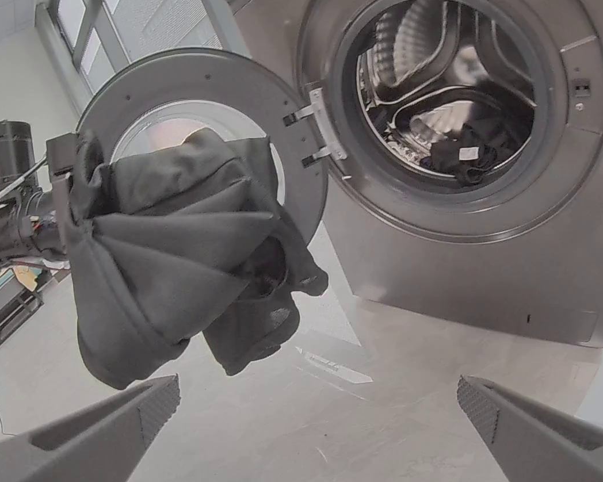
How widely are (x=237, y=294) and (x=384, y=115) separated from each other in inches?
25.27

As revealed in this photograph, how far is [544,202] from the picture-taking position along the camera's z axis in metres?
0.332

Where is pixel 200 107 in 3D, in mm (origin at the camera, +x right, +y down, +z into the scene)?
(-156, -204, 423)

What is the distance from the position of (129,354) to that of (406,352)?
0.581 metres

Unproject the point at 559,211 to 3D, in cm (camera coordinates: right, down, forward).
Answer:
(34.3, -3.6, 31.9)

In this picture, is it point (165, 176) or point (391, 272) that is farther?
point (391, 272)

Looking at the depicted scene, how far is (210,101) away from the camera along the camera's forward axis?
0.424 meters

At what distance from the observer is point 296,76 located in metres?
0.464

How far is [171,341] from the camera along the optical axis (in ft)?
0.489

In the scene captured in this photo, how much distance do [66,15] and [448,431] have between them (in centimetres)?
421.2

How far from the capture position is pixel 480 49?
46.2 centimetres

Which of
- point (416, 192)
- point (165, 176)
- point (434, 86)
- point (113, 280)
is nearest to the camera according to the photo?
point (113, 280)

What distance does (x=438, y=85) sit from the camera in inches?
22.73

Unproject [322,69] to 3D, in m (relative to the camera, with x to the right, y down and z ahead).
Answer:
(0.032, -0.271, 0.431)

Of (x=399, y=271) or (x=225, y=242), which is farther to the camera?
(x=399, y=271)

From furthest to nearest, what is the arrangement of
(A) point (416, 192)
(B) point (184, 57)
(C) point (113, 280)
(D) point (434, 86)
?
(D) point (434, 86) > (A) point (416, 192) > (B) point (184, 57) > (C) point (113, 280)

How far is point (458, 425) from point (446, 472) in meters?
0.083

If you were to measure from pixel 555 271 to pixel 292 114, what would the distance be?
482 millimetres

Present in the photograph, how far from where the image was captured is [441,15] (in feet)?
1.544

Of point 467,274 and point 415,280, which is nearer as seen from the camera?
point 467,274

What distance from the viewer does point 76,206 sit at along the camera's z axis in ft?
0.523

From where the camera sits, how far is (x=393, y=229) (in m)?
0.545

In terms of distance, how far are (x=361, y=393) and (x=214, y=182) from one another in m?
0.545
